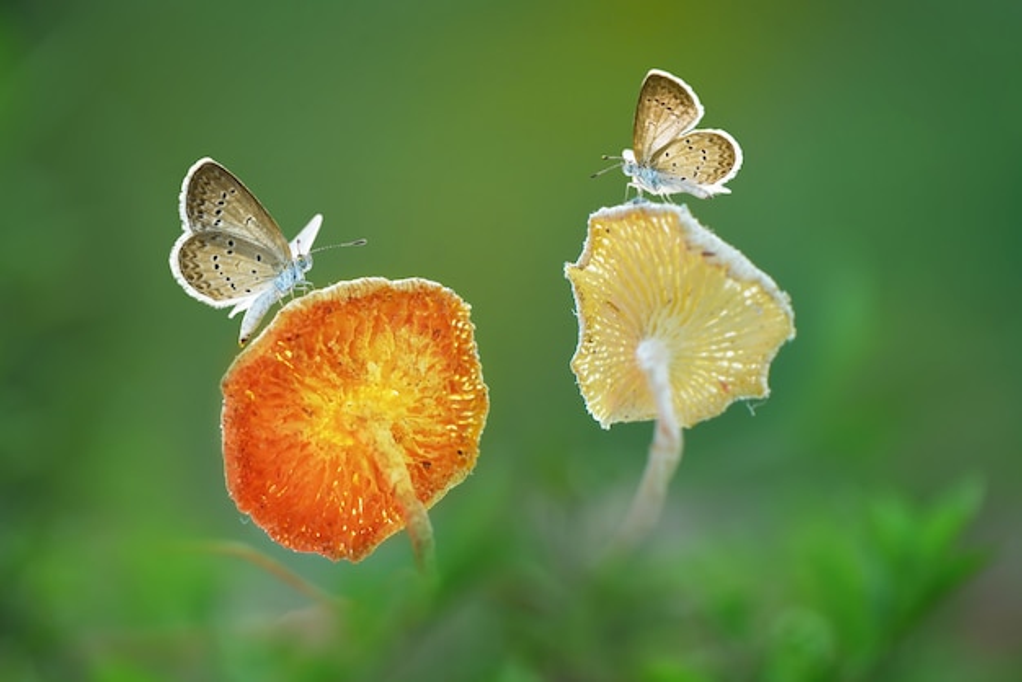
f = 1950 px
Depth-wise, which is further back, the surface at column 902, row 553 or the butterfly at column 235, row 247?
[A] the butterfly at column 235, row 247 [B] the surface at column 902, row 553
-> B
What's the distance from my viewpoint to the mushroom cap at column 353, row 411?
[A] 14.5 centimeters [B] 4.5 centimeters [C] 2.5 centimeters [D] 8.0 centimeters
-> A
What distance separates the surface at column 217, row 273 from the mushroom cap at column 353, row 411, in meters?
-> 0.017 meters
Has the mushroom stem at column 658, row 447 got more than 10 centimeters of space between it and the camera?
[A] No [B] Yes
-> B
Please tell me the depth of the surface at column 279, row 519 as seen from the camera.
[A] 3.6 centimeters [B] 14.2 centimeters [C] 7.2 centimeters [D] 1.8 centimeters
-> B
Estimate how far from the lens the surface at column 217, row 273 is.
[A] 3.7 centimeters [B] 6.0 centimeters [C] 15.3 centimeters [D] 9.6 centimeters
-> C
